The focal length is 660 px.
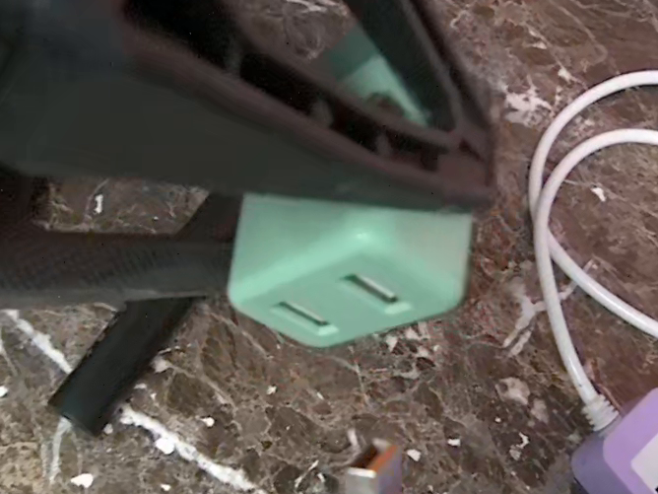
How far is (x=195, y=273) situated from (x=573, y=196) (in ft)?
0.95

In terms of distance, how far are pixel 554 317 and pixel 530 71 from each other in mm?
153

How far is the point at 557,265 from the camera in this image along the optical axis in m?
0.34

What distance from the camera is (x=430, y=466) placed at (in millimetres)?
293

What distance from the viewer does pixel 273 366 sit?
307 millimetres

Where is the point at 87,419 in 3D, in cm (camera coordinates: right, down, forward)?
(-9.9, 6.7, 26.8)

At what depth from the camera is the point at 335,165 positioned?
82 millimetres

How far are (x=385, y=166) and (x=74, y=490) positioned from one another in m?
0.24

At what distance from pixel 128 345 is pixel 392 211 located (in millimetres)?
211

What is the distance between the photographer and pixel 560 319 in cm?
31.3

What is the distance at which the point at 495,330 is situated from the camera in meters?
0.33

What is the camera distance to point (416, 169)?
0.311ft

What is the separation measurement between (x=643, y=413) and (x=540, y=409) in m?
0.05

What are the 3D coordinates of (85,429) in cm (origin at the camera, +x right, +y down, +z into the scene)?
(-10.0, 7.1, 27.0)

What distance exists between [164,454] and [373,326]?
0.648ft

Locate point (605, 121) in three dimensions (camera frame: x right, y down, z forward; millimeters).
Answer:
(161, -65, 390)

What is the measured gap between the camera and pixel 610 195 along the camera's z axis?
368mm

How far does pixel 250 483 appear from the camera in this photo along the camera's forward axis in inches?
11.11
